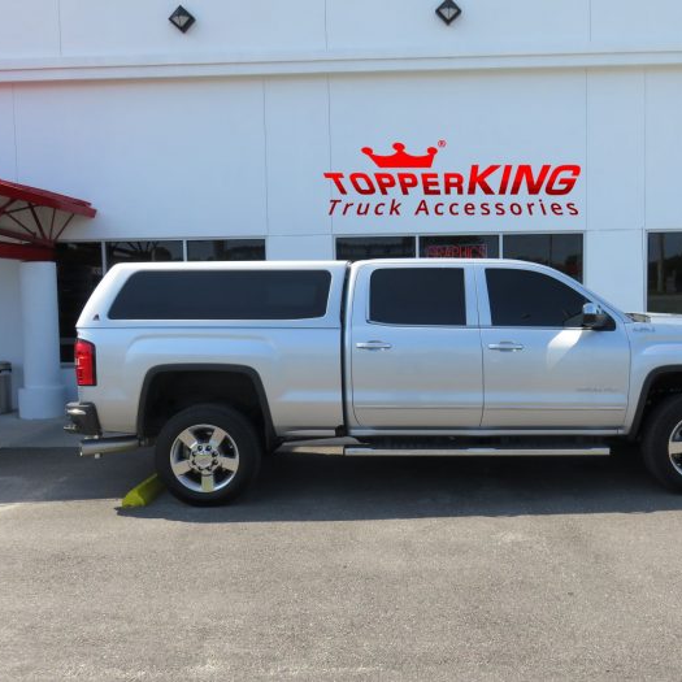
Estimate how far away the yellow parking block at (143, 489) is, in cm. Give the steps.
Opposite edges: (120, 507), (159, 480)
True span: about 41.0 cm
Span in pixels = sqrt((159 - 120)^2 + (507 - 480)^2) = 47 px
Focal length: about 700 px
Depth = focal length * true span / span in pixels = 700 * 41.0 / 47 = 610.6 cm
